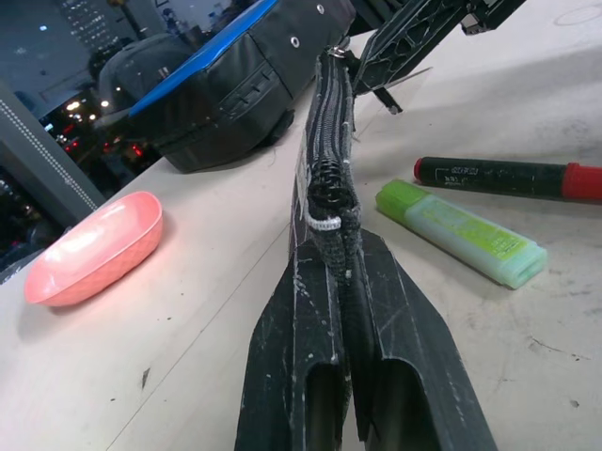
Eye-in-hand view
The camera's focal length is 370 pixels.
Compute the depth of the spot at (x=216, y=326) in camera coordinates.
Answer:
Depth: 24 cm.
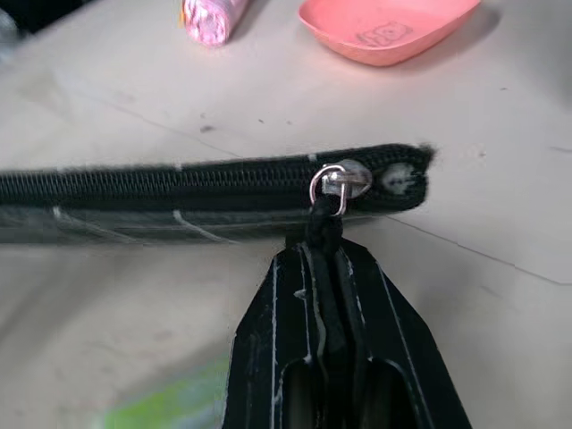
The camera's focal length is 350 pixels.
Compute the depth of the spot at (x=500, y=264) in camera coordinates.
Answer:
Depth: 17 cm.
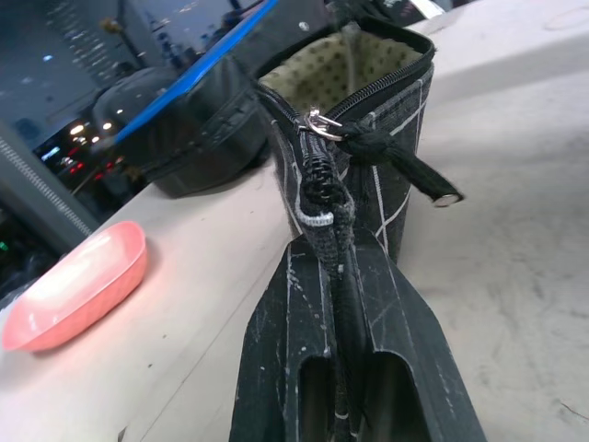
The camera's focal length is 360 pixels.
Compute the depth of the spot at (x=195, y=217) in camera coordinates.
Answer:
Depth: 41 cm.
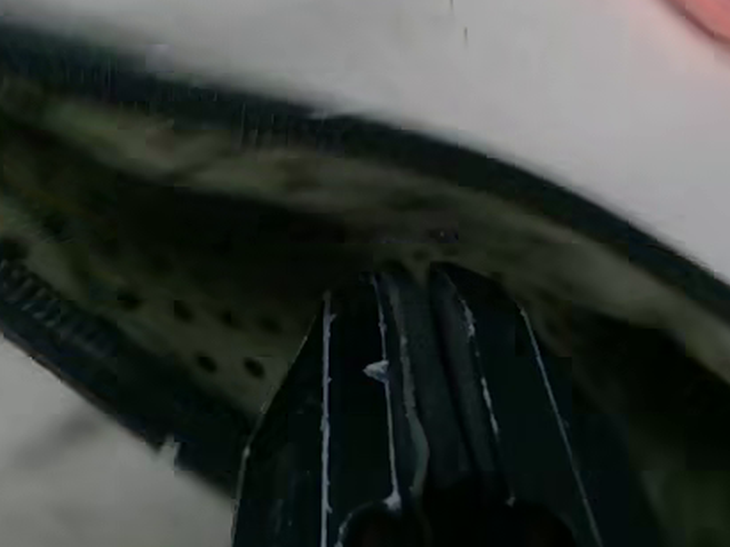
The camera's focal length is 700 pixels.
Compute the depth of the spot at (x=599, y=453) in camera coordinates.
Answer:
Depth: 6 cm.
